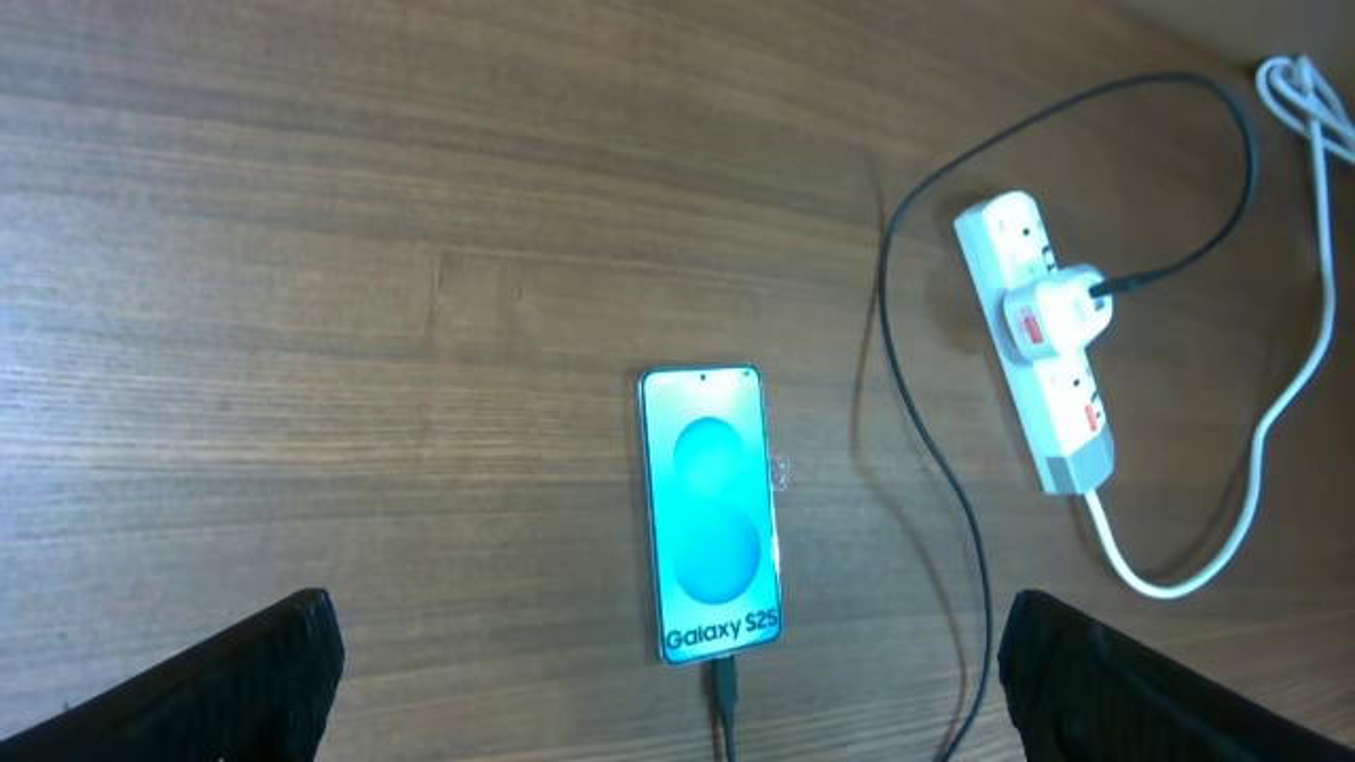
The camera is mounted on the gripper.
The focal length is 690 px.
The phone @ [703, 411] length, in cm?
I'd guess 14.5 centimetres.

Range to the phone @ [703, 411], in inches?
Approximately 14.0 inches.

